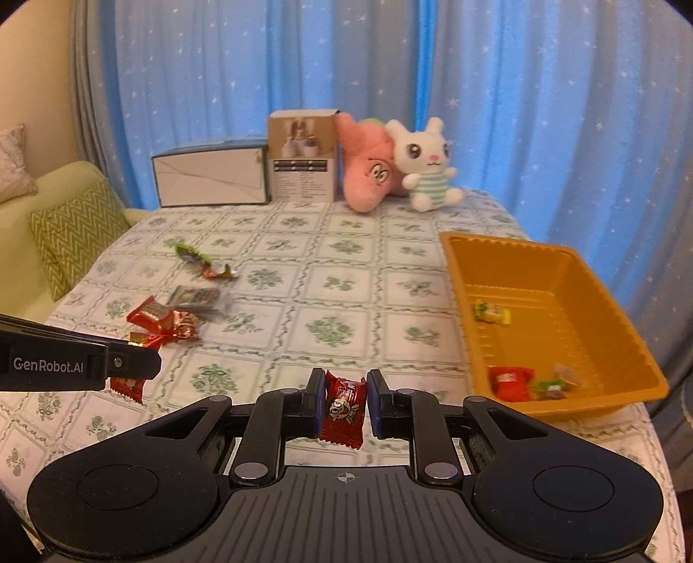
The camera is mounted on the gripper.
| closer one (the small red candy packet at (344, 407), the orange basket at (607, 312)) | The small red candy packet. |
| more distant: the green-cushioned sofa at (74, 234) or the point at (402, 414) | The green-cushioned sofa at (74, 234). |
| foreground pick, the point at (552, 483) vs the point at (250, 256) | The point at (552, 483). |
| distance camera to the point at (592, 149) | 58.3 cm. |
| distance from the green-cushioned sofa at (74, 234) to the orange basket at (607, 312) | 147.1 cm. |
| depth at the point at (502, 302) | 38.6 cm. |
